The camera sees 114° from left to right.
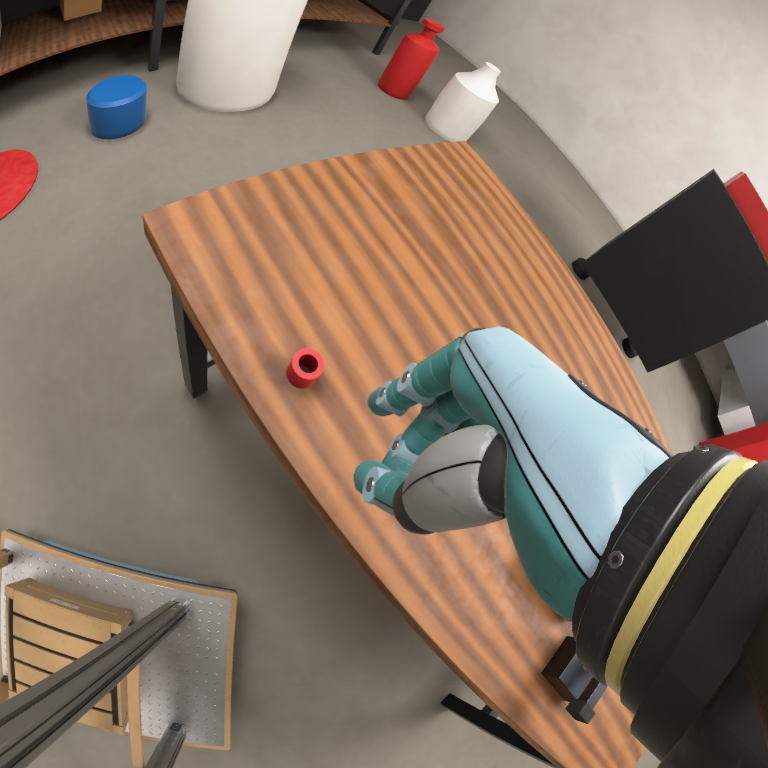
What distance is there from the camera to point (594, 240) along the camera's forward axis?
9.443 ft

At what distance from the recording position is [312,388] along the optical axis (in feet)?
1.690

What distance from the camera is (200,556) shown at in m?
1.057

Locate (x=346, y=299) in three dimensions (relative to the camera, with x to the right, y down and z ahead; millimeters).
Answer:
(-58, -130, 582)

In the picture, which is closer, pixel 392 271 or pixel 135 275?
pixel 392 271

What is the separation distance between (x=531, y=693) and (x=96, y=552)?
48.87 inches

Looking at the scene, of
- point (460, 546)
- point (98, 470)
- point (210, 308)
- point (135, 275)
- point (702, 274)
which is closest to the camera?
point (210, 308)

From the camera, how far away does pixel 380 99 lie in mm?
2254

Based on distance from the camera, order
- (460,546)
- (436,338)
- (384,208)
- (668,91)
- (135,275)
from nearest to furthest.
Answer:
(460,546) → (436,338) → (384,208) → (135,275) → (668,91)

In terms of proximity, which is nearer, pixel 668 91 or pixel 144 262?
pixel 144 262

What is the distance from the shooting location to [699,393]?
310.0 cm

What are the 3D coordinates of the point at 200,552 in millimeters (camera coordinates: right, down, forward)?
(-587, 539, 1062)

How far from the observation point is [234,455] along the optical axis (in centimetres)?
121.2

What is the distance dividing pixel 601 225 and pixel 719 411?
2.130 m

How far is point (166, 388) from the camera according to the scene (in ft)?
3.853

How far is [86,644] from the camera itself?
0.584 m

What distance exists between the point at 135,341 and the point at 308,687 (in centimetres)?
135.6

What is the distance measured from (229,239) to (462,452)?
1.813ft

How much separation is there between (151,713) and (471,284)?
1.412 m

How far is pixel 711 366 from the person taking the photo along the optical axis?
323.3 cm

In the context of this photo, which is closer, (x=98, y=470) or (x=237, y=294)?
(x=237, y=294)

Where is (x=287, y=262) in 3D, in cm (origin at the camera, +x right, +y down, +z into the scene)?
(-14.7, -18.5, 55.9)

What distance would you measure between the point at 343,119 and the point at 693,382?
3.938 m
